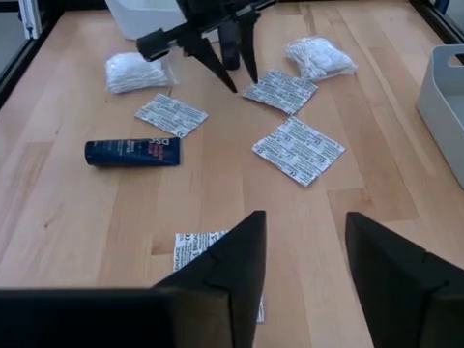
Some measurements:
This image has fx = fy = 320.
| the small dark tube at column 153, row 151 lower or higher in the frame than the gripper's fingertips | higher |
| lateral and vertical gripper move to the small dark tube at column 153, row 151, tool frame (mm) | left: 161, down: 51 |
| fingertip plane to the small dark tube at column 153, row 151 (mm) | 263 |
